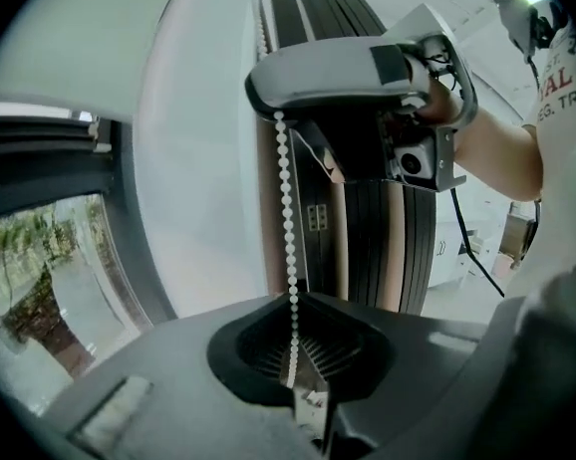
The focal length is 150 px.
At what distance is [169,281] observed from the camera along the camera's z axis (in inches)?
11.52

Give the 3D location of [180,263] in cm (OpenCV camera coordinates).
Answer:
(-22.8, 7.3, 28.0)

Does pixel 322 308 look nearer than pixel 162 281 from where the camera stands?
Yes

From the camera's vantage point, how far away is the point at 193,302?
1.009 ft

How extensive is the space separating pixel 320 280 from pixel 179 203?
0.323 metres

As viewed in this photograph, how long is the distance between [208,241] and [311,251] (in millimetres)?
200

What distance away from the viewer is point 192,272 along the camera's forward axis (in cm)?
28.6

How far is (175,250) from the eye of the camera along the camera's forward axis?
272 millimetres

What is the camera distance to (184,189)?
0.242 m

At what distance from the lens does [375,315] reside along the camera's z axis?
65 mm

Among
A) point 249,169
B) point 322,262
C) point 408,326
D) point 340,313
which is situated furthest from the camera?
point 322,262

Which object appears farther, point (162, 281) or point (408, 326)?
point (162, 281)

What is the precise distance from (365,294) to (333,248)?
22.6 centimetres

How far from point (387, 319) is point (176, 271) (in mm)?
373

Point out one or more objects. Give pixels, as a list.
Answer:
- bead chain (286,217)

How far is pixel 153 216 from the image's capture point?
0.829 ft

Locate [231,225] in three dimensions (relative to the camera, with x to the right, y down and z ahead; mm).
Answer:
(-101, -8, 261)

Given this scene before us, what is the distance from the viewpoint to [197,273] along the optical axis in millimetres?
286
